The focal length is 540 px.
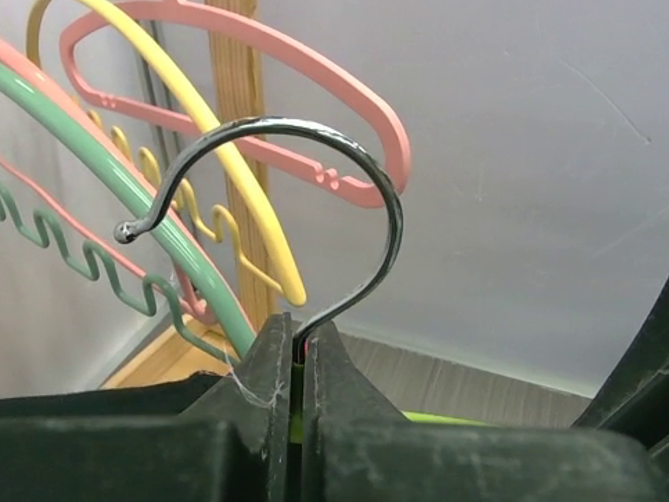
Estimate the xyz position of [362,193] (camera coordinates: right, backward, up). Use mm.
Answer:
(18, -364, 38)

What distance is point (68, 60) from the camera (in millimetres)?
535

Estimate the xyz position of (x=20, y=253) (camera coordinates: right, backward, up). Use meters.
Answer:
(-0.354, -0.588, -0.002)

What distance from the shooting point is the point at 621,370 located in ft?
0.582

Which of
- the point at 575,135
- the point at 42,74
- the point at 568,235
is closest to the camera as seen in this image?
the point at 42,74

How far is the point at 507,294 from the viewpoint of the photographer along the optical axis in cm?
72.3

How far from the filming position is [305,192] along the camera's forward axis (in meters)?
0.753

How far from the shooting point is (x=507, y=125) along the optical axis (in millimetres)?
608

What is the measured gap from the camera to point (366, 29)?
608mm

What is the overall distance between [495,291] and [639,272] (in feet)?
0.546

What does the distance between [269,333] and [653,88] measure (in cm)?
55.2

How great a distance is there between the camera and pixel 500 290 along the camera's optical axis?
2.370 feet

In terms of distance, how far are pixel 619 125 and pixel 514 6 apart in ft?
0.528

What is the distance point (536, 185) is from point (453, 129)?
113 mm

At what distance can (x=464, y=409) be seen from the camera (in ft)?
2.193

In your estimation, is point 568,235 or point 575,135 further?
point 568,235

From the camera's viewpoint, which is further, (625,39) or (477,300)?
(477,300)

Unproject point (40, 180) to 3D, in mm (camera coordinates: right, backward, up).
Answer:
(-333, -597, 79)

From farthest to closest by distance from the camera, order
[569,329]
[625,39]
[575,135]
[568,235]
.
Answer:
[569,329] → [568,235] → [575,135] → [625,39]

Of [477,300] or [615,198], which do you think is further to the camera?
[477,300]

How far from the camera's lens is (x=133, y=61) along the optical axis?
27.54 inches

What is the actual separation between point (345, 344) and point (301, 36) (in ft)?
1.330
